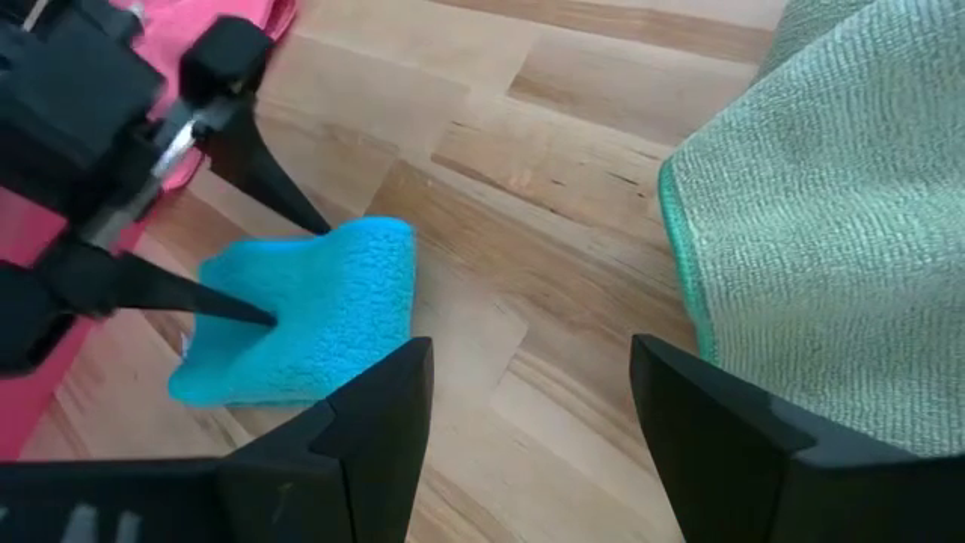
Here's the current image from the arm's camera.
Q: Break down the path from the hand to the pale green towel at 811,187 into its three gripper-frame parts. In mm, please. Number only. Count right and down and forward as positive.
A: [86, -29, 50]
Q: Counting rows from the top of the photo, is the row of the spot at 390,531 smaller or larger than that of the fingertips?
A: larger
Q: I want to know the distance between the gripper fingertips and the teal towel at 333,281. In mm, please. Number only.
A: 131
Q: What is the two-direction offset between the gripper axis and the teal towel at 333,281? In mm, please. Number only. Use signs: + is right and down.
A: [-79, 22]
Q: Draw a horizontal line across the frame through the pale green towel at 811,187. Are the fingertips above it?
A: no
